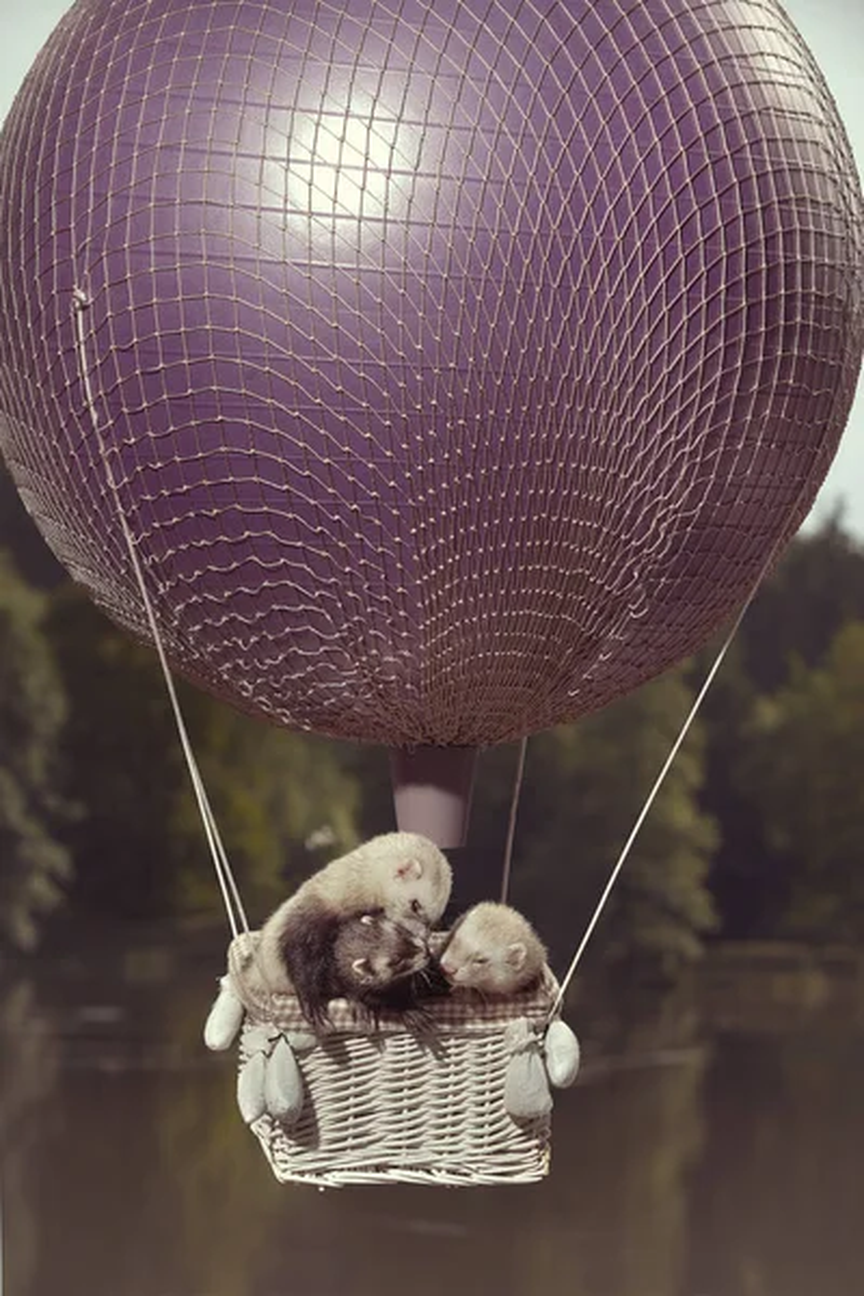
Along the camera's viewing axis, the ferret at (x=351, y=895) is 2.37 m out.
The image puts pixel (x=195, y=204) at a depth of 2.28 m.
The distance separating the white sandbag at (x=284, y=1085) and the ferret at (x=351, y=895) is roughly 0.15 m.
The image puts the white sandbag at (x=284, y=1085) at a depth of 2.37 m.
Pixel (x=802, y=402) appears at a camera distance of 2.42 m.
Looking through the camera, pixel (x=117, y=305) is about 2.31 m away.
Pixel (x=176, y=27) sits 2.34 m from the camera.
